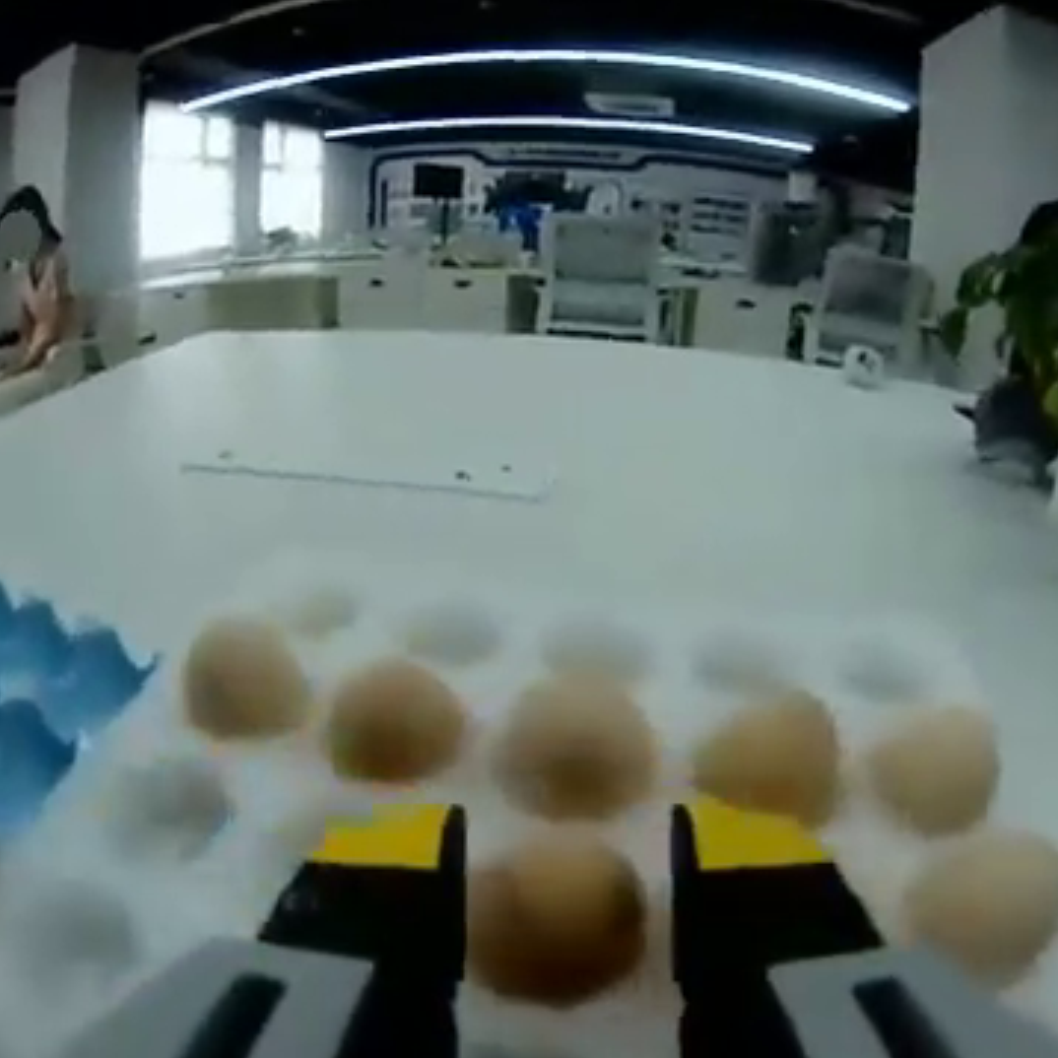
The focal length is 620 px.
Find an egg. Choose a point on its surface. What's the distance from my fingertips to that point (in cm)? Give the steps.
Where the fingertips would meet: at (621, 771), depth ≈ 12.8 cm
Egg: at (577, 760), depth ≈ 14.9 cm
Ahead = object depth − fingertip depth = 14.9 − 12.8 = 2.1 cm
Right of the fingertips ≈ -0.9 cm
Down from the fingertips ≈ 0.6 cm
Distance = √(ahead² + right² + down²) = √(2.1² + (-0.9)² + 0.6²) = 2.4 cm
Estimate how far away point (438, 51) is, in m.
3.78
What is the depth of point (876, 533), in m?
0.38
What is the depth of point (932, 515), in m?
0.41
